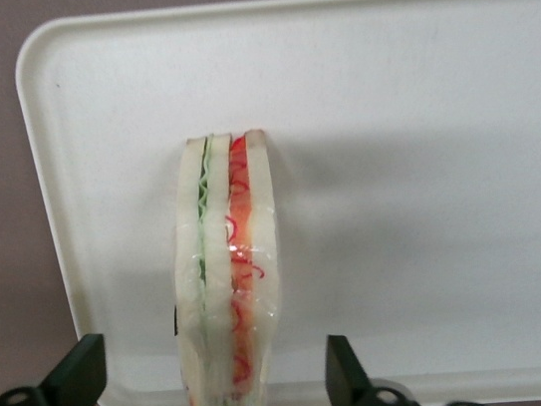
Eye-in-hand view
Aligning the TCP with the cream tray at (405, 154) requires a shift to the right.
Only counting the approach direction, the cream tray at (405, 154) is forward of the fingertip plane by 8.1 centimetres.
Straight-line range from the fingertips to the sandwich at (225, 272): 3.0 centimetres.
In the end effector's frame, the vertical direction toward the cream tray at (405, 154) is up.
